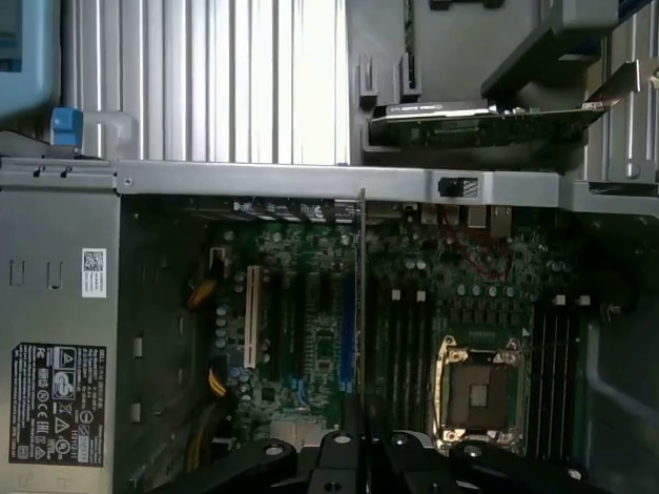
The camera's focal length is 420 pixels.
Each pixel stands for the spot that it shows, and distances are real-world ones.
The point at <159, 225> and the point at <336, 129> are 0.185 m apart.
Relative to the camera, the point at <638, 321> sits at a depth of 0.302 m.
Measured from the camera, the point at <205, 393> is 0.361 m away.
The actual distance between the point at <638, 321> and the point at <560, 400> is close to 0.099 m.
From where the picture was taken, the point at <295, 413> is about 0.361 m away.
